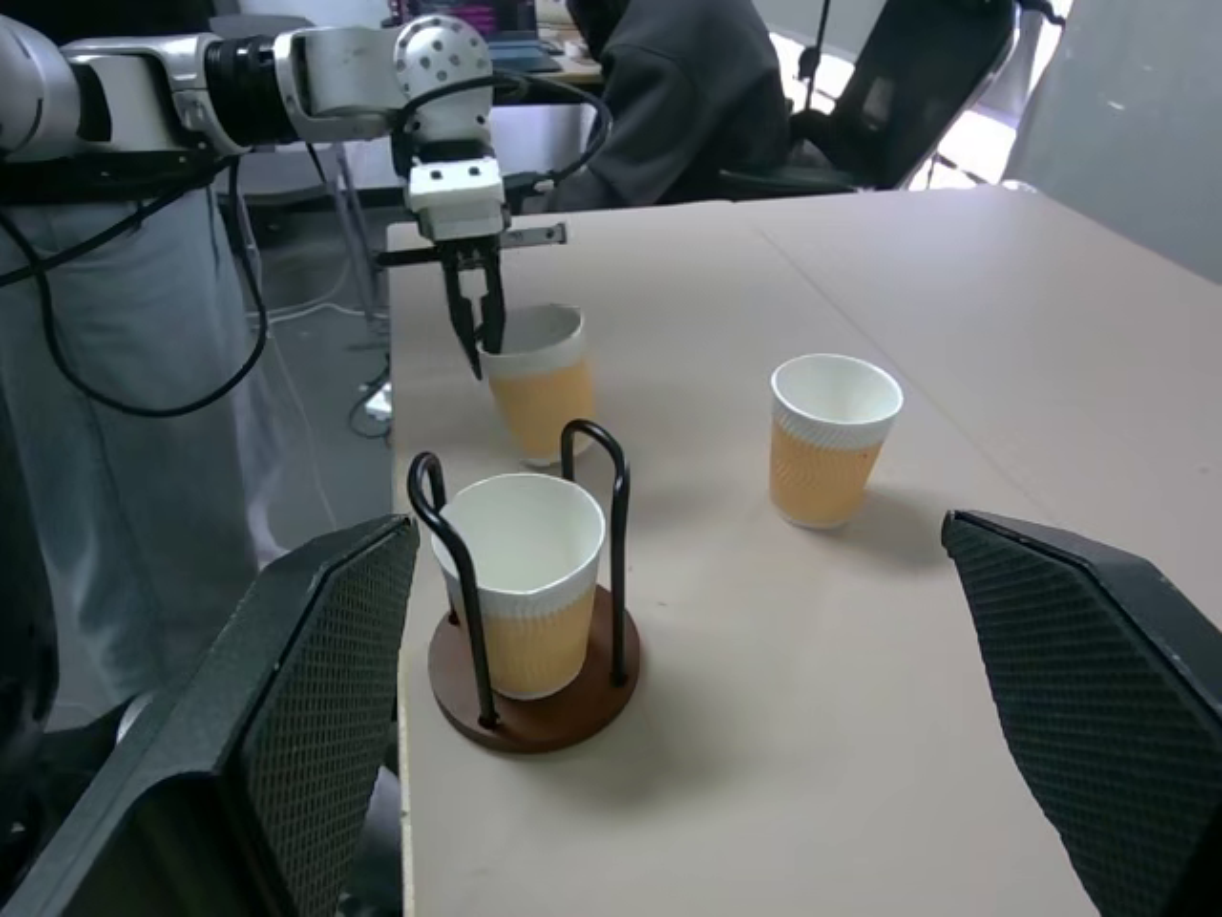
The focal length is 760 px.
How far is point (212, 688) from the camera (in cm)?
6.3
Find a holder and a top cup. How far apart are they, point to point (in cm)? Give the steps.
Holder: at (527, 726), depth: about 34.3 cm
Top cup: at (541, 383), depth: about 46.5 cm
Offset in the image plane: about 16.9 cm
Depth offset = 46.5 - 34.3 = 12.2 cm
Straight-line distance = sqrt(offset in the image plane^2 + depth offset^2) = sqrt(16.9^2 + 12.2^2) = 20.8 cm
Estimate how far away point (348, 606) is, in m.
0.08
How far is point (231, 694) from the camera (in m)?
0.06
